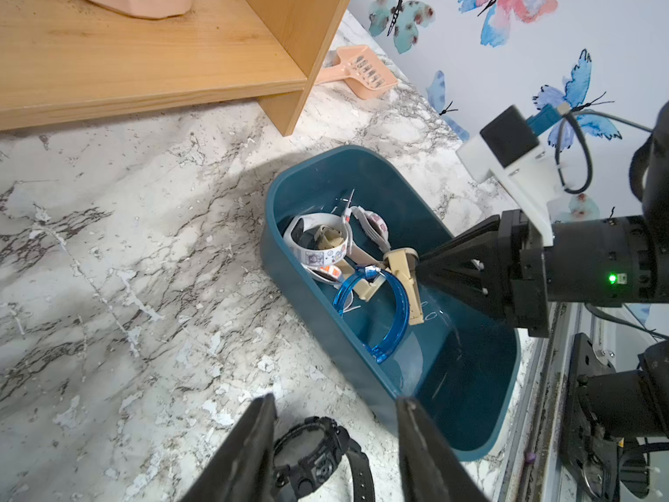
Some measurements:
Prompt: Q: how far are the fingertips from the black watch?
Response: 10.1cm

